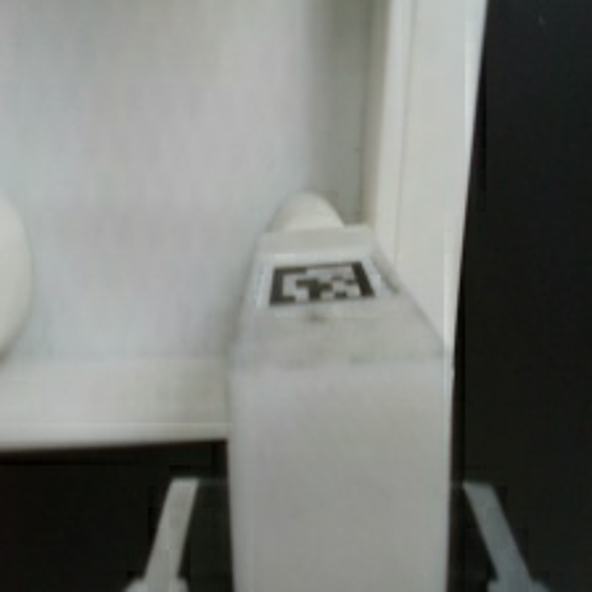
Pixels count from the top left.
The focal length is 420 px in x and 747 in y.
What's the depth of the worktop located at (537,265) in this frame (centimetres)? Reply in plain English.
Approximately 16.3cm.
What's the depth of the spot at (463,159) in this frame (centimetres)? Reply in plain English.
About 12.5cm.
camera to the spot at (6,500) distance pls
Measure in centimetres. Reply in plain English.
Around 16.5cm.
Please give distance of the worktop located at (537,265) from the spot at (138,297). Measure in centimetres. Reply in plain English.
Somewhere around 15.2cm.
